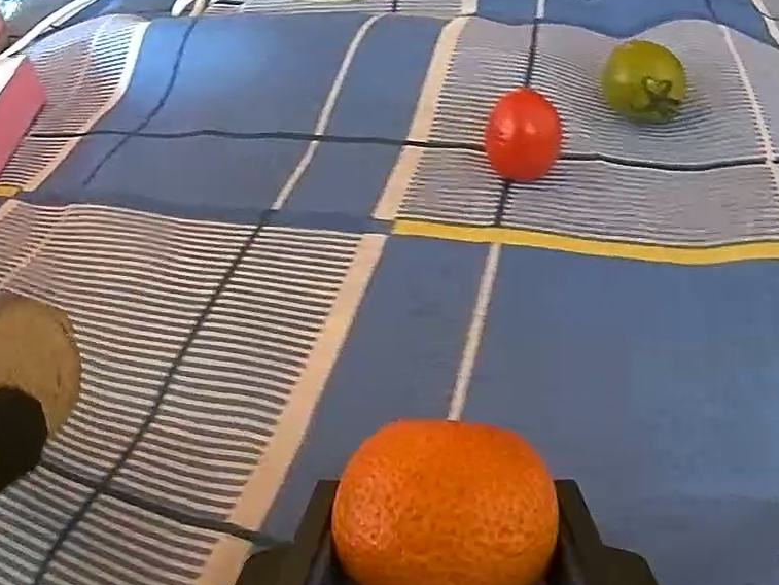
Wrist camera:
If something is placed just left of the red tomato located at (x=521, y=132) in the picture, is it on the side of the red tomato located at (x=521, y=132) that faces the green tomato located at (x=644, y=80)? Format: JSON
=> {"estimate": "no"}
If a tool must reach the green tomato located at (x=644, y=80) from the side not facing the mandarin located at (x=444, y=521), is that right or left, from the camera's view? Format: JSON
=> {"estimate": "right"}
A graduated filter darkens the photo progressively toward its top edge. Which of the mandarin located at (x=444, y=521) or the green tomato located at (x=644, y=80) gets darkened more? Format: JSON
=> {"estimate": "the green tomato"}
Which would a lidar pulse from the camera bounce back from sooner: the red tomato located at (x=521, y=132) or the mandarin located at (x=444, y=521)? Format: JSON
=> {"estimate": "the mandarin"}
If this image were a map with north pointing down, which of the mandarin located at (x=444, y=521) or the green tomato located at (x=644, y=80) would lie further north? Format: JSON
=> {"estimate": "the mandarin"}
